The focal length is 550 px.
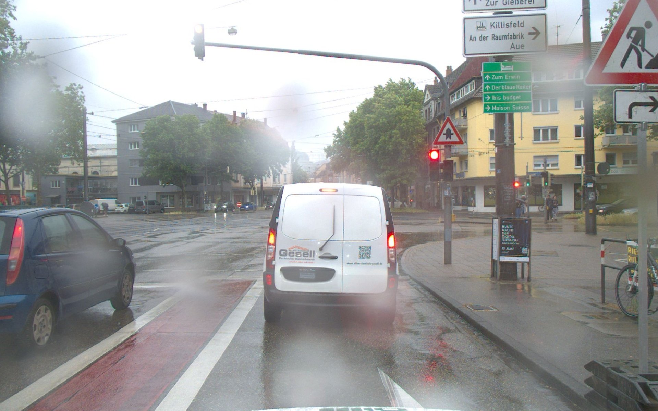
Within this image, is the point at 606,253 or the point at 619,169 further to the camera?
the point at 619,169

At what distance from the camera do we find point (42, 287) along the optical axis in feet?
18.4

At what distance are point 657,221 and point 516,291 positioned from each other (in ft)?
86.5

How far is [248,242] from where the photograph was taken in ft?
22.4

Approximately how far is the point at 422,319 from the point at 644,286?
128 inches

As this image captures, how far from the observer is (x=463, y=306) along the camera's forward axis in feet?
27.0

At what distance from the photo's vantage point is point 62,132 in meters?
74.1

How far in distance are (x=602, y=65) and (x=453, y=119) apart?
11122 mm

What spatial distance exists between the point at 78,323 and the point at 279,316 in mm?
2204

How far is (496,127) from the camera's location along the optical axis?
11.7 meters

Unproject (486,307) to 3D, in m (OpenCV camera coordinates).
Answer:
(2.22, 1.45, 8.05)

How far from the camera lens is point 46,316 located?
18.5 feet

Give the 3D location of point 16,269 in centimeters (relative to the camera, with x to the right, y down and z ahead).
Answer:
(-311, 63, 542)

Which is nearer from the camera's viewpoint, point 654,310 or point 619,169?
point 654,310

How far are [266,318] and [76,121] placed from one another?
76.1 m

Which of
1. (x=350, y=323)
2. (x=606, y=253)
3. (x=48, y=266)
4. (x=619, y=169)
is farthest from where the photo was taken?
(x=619, y=169)

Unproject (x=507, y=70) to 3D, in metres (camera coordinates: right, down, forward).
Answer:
(3.58, -2.60, 11.47)

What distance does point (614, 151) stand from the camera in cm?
5415

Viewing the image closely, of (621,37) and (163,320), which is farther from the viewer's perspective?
(163,320)

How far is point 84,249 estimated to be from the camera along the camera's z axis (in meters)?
6.66

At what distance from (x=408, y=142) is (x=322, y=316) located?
5664cm

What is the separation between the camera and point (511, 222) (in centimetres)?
1161

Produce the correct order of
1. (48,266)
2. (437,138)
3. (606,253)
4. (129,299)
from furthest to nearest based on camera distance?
(437,138) > (606,253) > (129,299) > (48,266)
